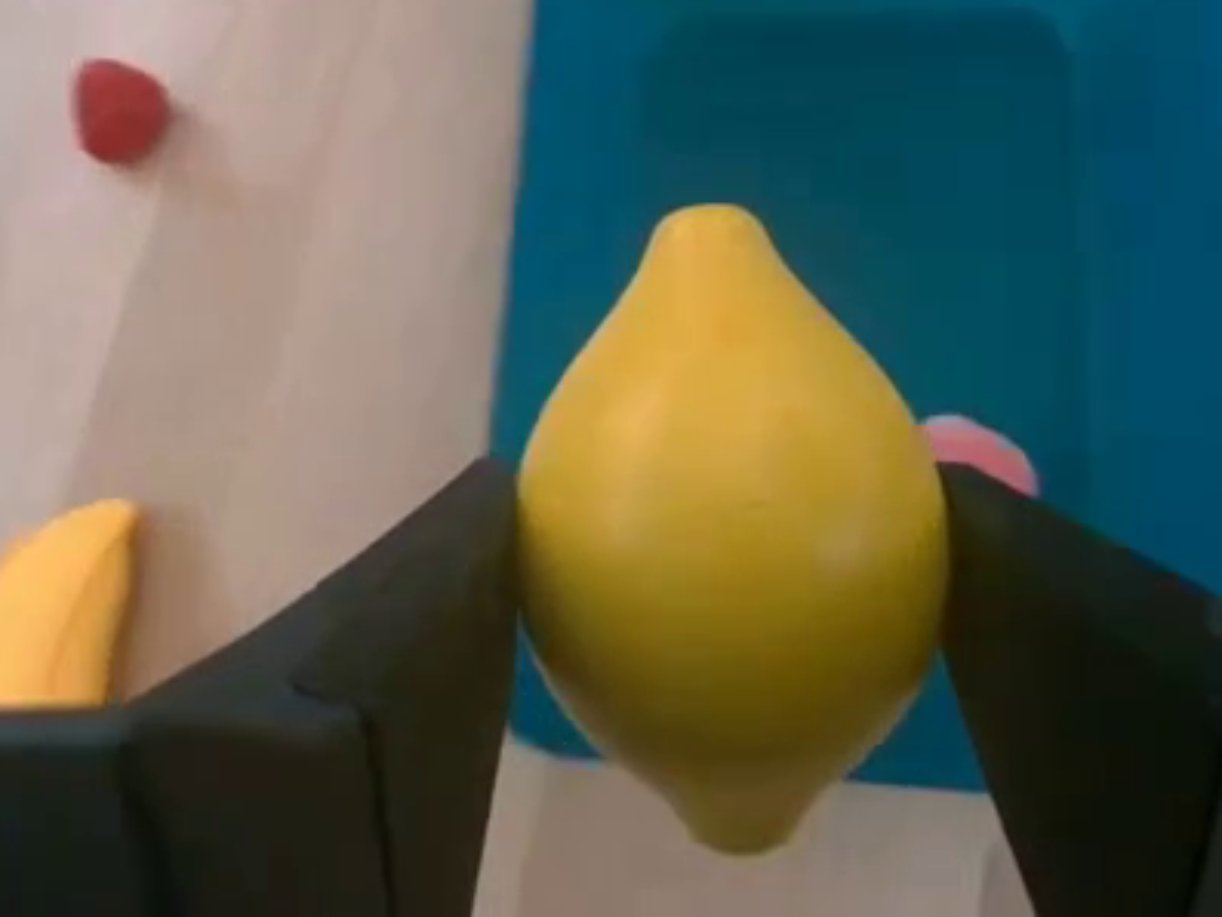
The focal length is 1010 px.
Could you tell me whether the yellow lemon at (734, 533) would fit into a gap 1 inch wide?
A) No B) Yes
A
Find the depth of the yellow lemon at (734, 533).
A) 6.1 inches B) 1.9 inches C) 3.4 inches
C
